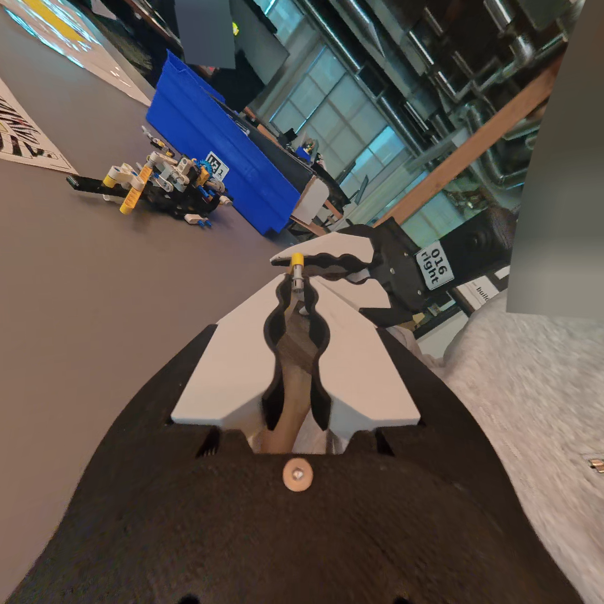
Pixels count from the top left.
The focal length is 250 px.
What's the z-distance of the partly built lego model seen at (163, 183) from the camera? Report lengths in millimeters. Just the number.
273
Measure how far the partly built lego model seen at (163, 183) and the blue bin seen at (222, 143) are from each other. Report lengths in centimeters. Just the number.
19.2
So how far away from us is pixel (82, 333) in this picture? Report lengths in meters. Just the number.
0.140
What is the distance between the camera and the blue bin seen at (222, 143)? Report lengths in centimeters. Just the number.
41.3
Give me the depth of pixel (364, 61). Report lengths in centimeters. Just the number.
491.5
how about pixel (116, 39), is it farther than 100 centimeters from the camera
Yes.
